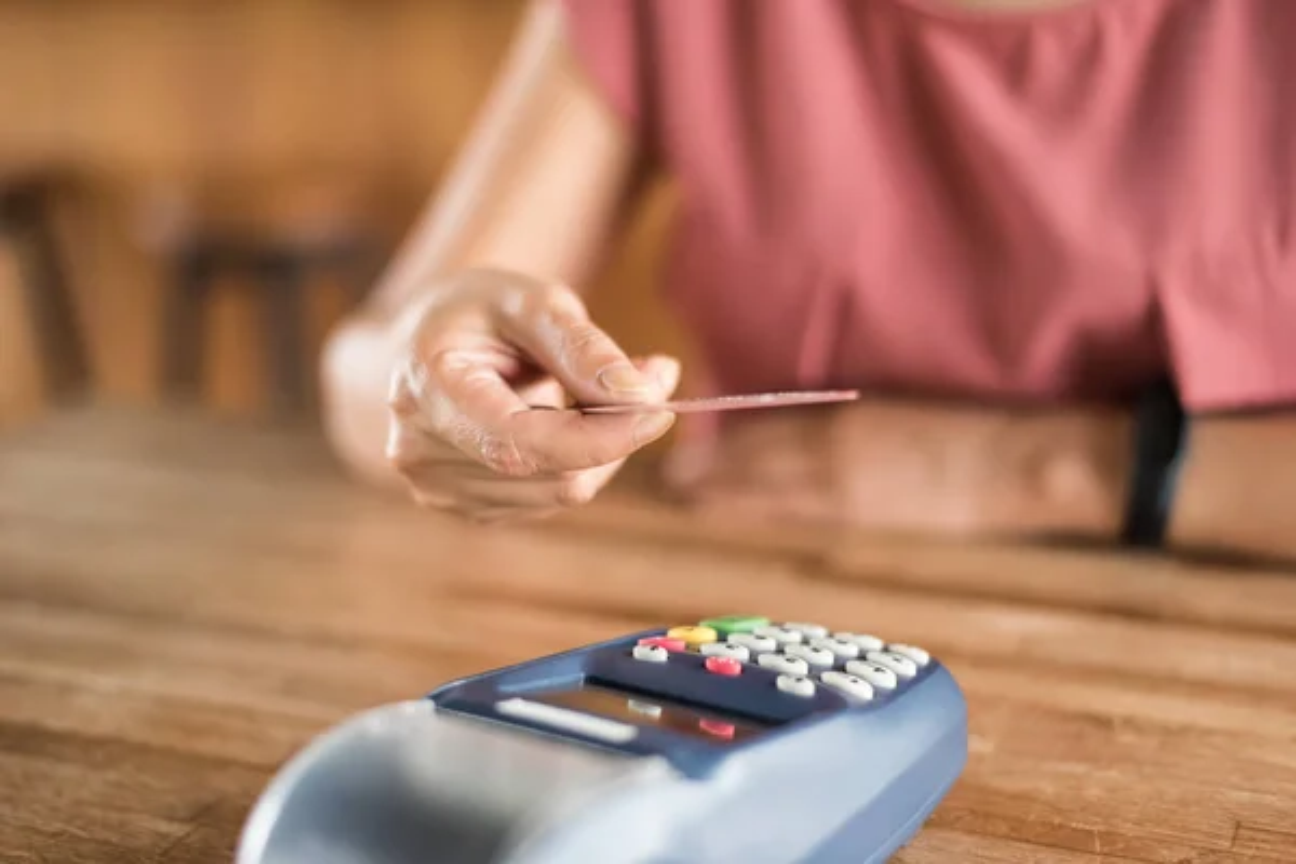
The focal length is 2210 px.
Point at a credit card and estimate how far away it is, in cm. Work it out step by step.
Pixel: (729, 402)
Edges: (582, 411), (858, 396)
Size in the image = sqrt((858 - 582)^2 + (411 - 396)^2) = 276 px
Actual size ≈ 7.8 cm
Depth = focal length * actual size / size in the image = 2210 * 7.8 / 276 = 62.5 cm
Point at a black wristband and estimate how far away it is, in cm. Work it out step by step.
Pixel: (1154, 465)
Edges: (1143, 547), (1167, 383)
Size in the image = sqrt((1167 - 1143)^2 + (547 - 383)^2) = 166 px
Actual size ≈ 6.9 cm
Depth = focal length * actual size / size in the image = 2210 * 6.9 / 166 = 91.9 cm
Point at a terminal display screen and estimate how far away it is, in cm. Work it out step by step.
Pixel: (653, 713)
Edges: (528, 694), (767, 729)
Size in the image = sqrt((767 - 528)^2 + (729 - 694)^2) = 242 px
Actual size ≈ 6.4 cm
Depth = focal length * actual size / size in the image = 2210 * 6.4 / 242 = 58.4 cm
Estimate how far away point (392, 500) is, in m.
1.004
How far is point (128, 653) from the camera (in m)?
0.780
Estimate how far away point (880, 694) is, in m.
0.605
